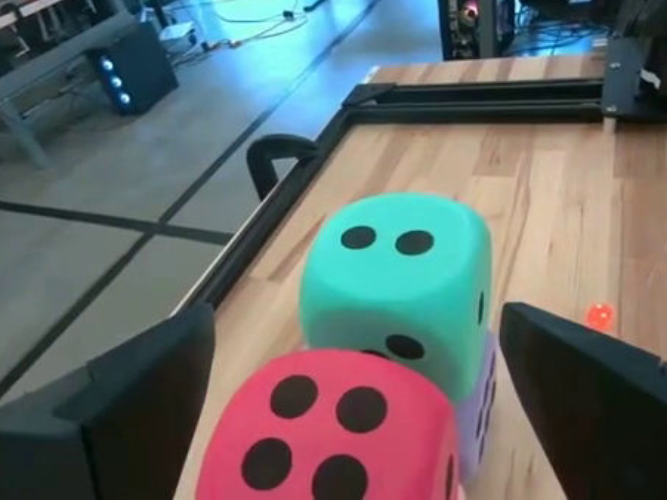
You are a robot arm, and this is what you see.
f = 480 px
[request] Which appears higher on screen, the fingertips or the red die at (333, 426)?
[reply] In the photo, the fingertips appear higher than the red die at (333, 426).
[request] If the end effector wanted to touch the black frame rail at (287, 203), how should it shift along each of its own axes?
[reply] Move 4.9 cm left, 9.4 cm down and 43.0 cm forward.
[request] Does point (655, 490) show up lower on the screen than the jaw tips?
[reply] Yes.
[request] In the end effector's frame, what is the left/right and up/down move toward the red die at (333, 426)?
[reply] The in-plane displacement from the gripper axis to the red die at (333, 426) amounts to 0.6 cm left and 5.8 cm down.
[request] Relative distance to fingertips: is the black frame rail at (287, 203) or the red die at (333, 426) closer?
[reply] The nearer one: the red die.
